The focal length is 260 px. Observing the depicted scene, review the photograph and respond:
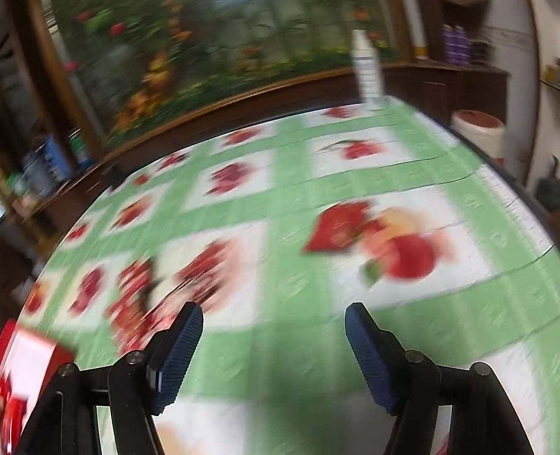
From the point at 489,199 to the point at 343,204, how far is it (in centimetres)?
16.9

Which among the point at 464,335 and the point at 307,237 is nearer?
the point at 464,335

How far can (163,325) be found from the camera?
0.667 feet

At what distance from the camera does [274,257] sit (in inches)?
9.48

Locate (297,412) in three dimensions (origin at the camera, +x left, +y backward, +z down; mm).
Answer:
(-12, -131, 116)

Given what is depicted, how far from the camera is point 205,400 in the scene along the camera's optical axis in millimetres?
149

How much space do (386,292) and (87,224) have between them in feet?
2.029

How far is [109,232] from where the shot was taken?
15.81 inches

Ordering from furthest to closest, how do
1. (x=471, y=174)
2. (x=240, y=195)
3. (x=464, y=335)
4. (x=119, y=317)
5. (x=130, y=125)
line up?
1. (x=130, y=125)
2. (x=240, y=195)
3. (x=471, y=174)
4. (x=119, y=317)
5. (x=464, y=335)

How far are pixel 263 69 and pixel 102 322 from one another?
4.020 feet

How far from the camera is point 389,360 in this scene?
69 millimetres

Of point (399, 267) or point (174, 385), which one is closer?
point (174, 385)

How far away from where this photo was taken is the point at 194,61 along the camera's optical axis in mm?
1028

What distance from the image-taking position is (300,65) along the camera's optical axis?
1.065m

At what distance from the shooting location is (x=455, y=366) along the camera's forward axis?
11.9cm

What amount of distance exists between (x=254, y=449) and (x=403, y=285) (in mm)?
159

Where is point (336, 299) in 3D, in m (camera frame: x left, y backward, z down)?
(-0.044, -0.188, 0.055)
